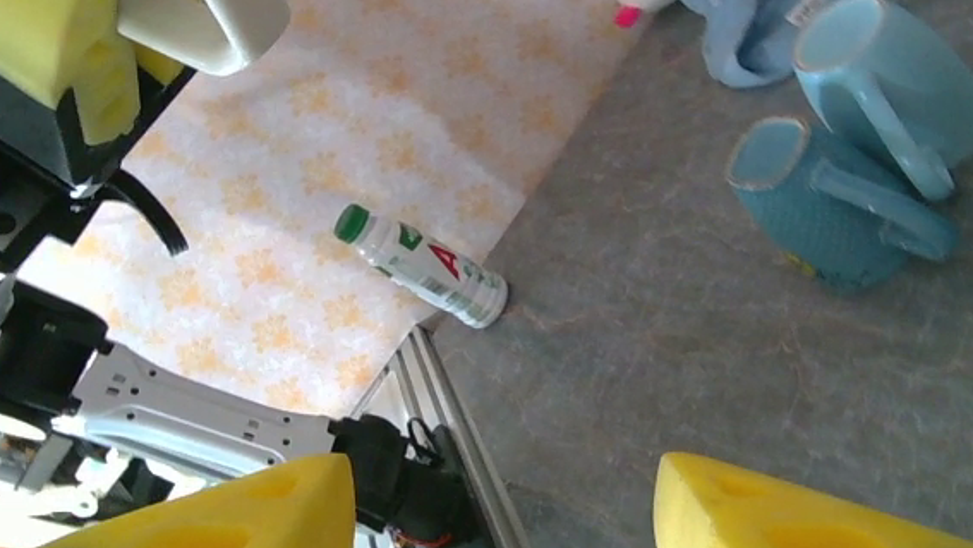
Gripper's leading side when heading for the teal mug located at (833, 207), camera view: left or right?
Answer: Right.
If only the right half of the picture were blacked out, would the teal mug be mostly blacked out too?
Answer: Yes.
